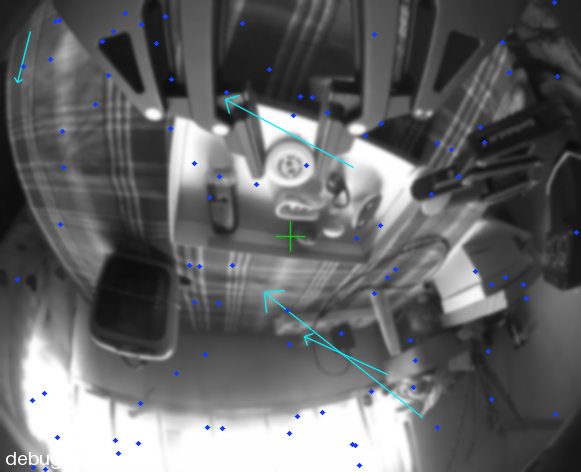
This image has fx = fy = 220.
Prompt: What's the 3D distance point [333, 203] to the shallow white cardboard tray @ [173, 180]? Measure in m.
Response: 0.15 metres.

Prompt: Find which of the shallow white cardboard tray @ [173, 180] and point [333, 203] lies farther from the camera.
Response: Point [333, 203].

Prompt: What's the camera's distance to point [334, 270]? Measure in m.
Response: 0.34 metres.

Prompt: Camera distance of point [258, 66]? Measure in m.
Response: 0.13 metres.

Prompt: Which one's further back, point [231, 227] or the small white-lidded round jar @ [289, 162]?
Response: Point [231, 227].

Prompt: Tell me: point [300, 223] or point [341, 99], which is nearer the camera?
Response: Point [341, 99].

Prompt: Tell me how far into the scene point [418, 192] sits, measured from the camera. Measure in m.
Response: 0.15 metres.

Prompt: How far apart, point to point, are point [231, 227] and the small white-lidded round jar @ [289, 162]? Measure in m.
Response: 0.12 metres.

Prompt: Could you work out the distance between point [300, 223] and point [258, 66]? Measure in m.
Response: 0.16 metres.

